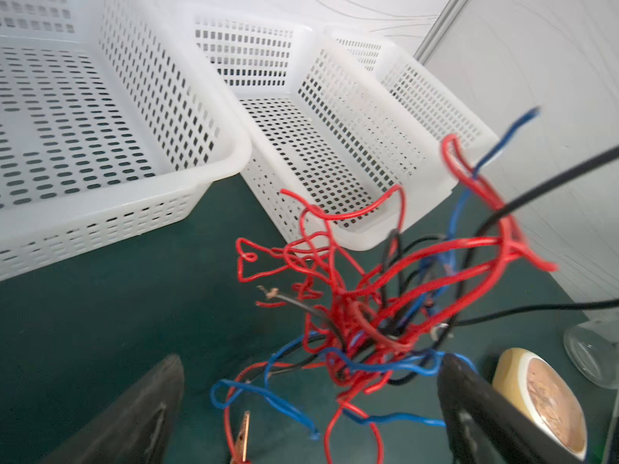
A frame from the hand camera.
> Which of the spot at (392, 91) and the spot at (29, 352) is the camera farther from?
the spot at (392, 91)
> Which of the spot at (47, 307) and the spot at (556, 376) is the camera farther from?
the spot at (556, 376)
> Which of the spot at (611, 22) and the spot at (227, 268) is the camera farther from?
the spot at (611, 22)
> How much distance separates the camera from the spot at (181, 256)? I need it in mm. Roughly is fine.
246 mm
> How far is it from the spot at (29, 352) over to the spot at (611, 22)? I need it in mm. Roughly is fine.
867 mm
